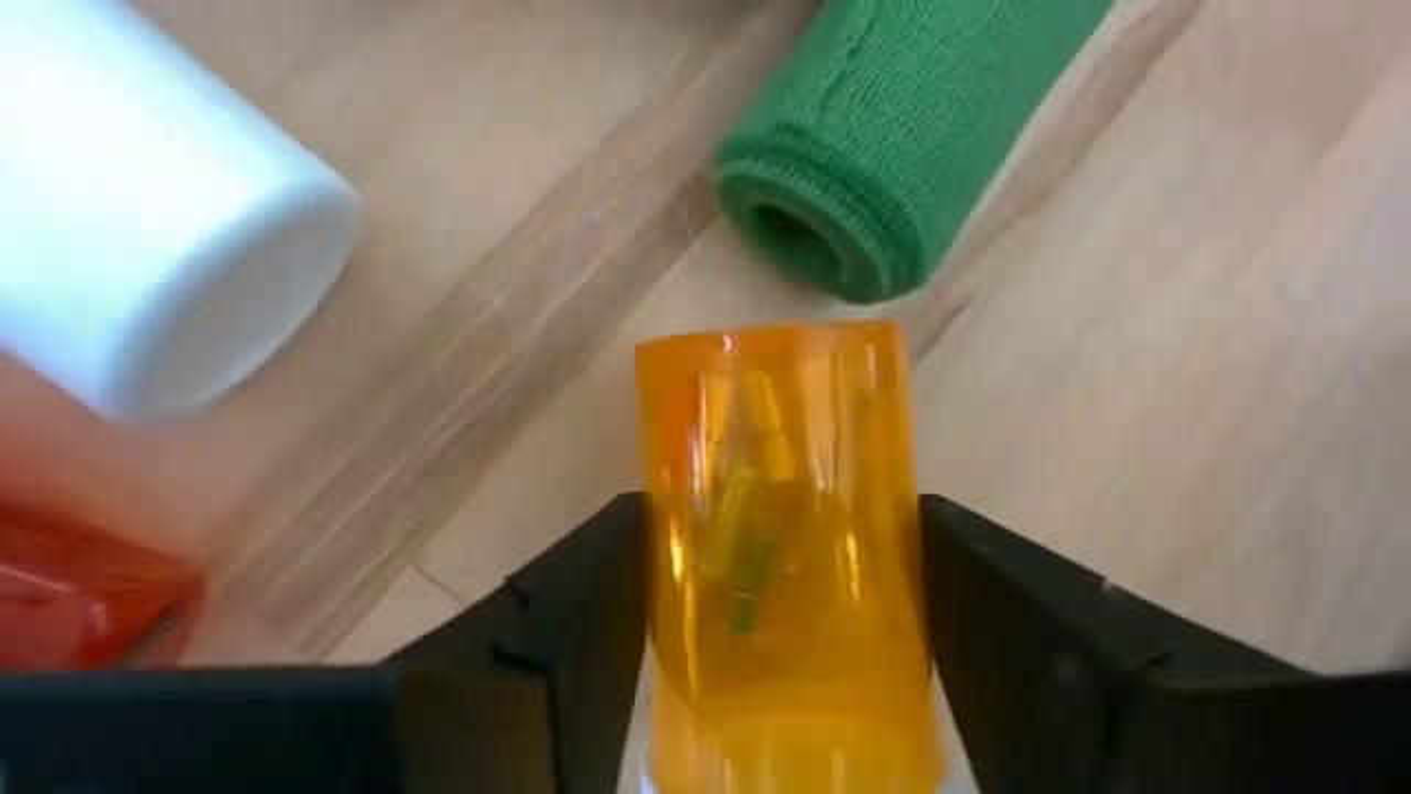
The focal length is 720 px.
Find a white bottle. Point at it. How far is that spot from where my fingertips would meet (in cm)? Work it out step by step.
Where the fingertips would meet: pixel (776, 524), depth ≈ 10.9 cm
White bottle: pixel (179, 221), depth ≈ 8.7 cm
Ahead = object depth - fingertip depth = 8.7 - 10.9 = -2.2 cm
Right of the fingertips ≈ -7.5 cm
Down from the fingertips ≈ -4.1 cm
Straight-line distance = sqrt(ahead^2 + right^2 + down^2) = sqrt((-2.2)^2 + (-7.5)^2 + (-4.1)^2) = 8.8 cm
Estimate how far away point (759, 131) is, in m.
0.107
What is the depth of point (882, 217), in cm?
11.0
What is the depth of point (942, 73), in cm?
11.1
